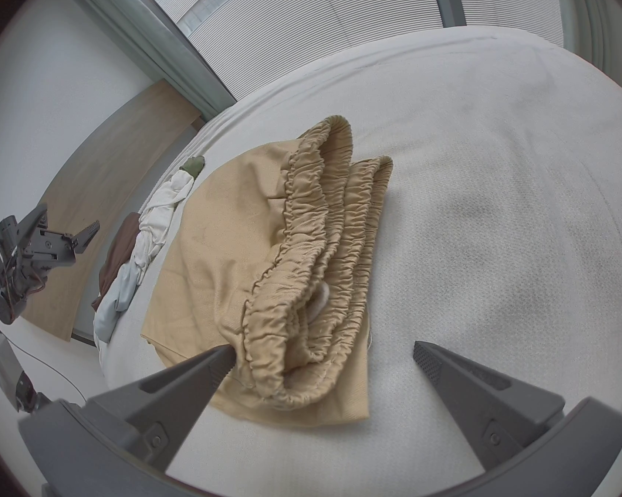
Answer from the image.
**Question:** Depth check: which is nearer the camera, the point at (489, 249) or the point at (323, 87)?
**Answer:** the point at (489, 249)

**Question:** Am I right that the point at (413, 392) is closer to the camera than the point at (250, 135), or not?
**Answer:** yep

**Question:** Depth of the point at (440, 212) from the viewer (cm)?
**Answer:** The depth is 10.3cm.

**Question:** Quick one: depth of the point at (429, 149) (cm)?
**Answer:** Roughly 13.0cm from the viewpoint.

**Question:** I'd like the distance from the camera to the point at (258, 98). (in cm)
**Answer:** The camera is 66.2cm from the point at (258, 98).

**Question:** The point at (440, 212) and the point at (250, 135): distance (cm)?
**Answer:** Best guess: 41.1cm.

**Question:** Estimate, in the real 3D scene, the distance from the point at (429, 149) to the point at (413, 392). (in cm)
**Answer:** Roughly 16.8cm in a straight line.

